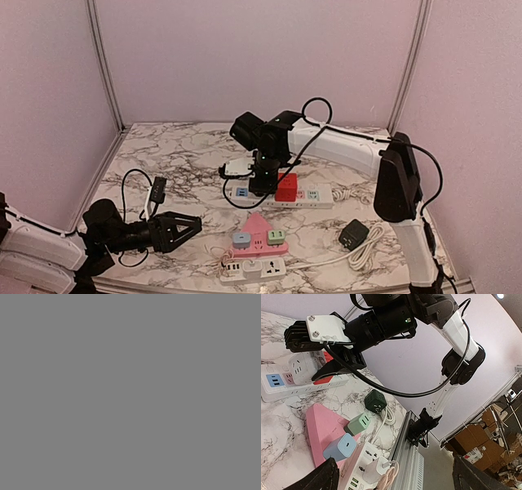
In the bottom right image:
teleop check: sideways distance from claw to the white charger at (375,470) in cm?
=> 3.2 centimetres to the left
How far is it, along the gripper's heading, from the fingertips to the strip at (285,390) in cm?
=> ~13.3 centimetres
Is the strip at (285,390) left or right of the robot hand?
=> left
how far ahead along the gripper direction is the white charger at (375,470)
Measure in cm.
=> ~7.2 centimetres
